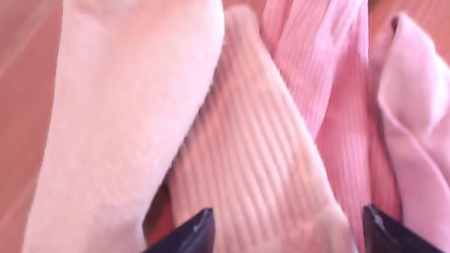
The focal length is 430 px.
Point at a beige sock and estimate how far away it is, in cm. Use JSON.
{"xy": [140, 40], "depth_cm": 14.5}
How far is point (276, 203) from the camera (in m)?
0.137
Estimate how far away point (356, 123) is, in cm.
16.0
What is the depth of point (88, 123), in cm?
14.1
